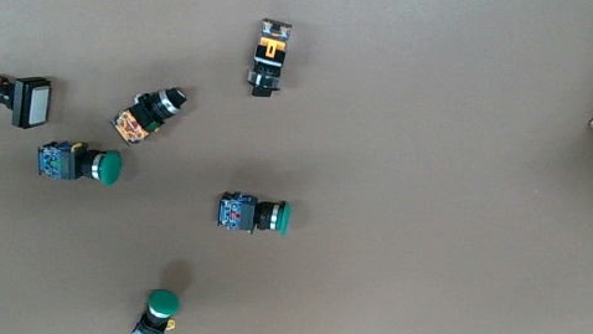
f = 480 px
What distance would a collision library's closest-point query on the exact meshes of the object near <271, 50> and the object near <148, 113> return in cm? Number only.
7.2
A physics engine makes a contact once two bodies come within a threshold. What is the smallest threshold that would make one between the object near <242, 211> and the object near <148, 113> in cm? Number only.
10.0
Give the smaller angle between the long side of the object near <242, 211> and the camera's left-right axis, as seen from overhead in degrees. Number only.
7
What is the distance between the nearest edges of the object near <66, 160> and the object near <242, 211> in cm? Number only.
11.3
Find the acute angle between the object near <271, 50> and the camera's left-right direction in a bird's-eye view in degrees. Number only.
78
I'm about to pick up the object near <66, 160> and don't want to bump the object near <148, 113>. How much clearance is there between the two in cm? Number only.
2.0
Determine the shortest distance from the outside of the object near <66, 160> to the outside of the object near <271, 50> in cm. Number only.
16.3
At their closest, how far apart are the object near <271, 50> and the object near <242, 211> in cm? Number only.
11.4
